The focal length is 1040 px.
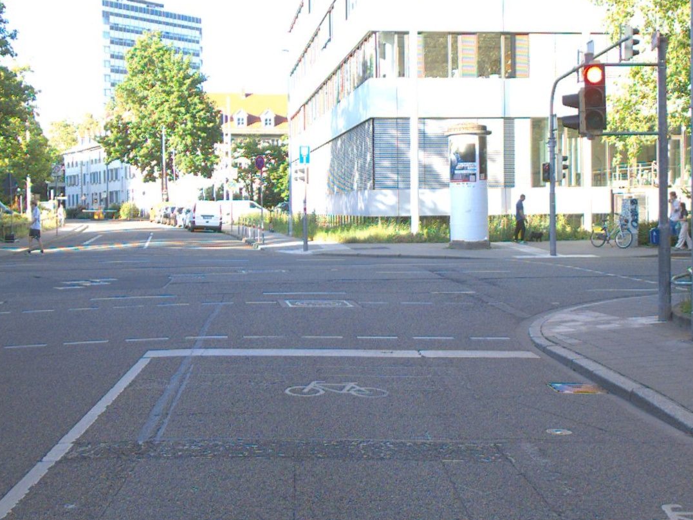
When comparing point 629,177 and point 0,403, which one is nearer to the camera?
point 0,403

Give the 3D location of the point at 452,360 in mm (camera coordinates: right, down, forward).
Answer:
(1113, 998, 10995)

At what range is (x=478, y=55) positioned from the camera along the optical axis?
52.9 metres

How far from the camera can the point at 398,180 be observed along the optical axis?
47191mm

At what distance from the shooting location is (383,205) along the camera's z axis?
46.9 meters

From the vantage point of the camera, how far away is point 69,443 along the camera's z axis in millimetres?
7086

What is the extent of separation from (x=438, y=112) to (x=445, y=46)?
6392mm

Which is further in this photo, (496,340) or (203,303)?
(203,303)

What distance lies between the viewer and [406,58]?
4708 cm

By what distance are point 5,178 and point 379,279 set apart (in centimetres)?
3916

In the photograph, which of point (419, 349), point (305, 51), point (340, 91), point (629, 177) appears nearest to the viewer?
point (419, 349)

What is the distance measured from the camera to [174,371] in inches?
396

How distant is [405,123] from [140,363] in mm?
37395

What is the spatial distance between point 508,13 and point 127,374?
40.4 meters

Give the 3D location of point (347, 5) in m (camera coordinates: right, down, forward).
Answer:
(0.07, -12.99, 55.17)

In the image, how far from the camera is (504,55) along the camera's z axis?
49525 mm

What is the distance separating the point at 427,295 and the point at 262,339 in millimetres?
6205

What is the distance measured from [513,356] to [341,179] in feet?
157

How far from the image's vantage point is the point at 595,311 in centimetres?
1529

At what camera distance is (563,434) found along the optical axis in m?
7.44

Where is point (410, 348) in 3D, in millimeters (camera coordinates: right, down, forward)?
(729, 954, 11822)

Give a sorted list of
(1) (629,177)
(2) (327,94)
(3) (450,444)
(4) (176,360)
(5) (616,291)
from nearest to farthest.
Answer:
(3) (450,444)
(4) (176,360)
(5) (616,291)
(1) (629,177)
(2) (327,94)

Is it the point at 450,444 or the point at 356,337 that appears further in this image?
the point at 356,337
